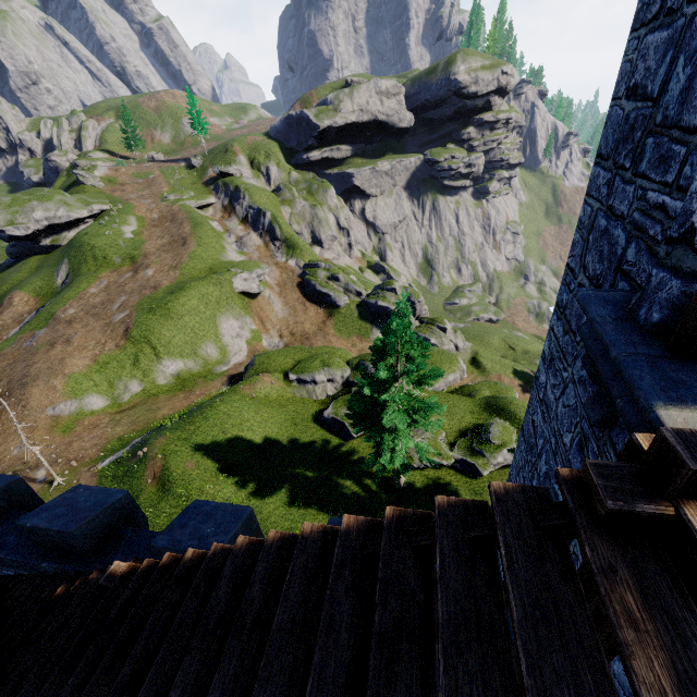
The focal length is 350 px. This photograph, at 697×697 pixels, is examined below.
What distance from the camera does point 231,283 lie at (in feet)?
126

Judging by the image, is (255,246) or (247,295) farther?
(255,246)

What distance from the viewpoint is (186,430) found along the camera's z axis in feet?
75.3

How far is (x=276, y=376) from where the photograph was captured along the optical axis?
97.1 ft

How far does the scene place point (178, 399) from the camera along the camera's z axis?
30.7 meters

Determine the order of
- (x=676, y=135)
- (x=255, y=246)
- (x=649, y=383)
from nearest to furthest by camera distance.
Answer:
(x=649, y=383), (x=676, y=135), (x=255, y=246)

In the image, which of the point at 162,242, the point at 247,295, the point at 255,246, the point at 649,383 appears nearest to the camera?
the point at 649,383

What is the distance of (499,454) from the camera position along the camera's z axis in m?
22.0

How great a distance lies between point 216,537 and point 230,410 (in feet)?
63.0

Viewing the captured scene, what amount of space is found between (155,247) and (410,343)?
40885 mm

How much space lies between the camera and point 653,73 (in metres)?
3.32

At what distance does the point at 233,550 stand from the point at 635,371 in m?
3.39

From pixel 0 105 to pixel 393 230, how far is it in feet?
286

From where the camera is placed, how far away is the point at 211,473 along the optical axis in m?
21.0

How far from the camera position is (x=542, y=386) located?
19.8ft

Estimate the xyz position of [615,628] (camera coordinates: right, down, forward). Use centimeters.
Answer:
(106, 111, 138)

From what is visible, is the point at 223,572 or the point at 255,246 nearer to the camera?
the point at 223,572

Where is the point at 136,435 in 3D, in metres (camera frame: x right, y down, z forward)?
(-16.07, 6.57, 26.44)

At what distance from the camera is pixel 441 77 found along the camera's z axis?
64938 millimetres

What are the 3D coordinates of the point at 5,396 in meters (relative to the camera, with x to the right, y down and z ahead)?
(-27.75, 3.93, 28.23)

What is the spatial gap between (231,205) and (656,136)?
60090mm

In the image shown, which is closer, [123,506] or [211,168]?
[123,506]

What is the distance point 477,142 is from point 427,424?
71.8 meters
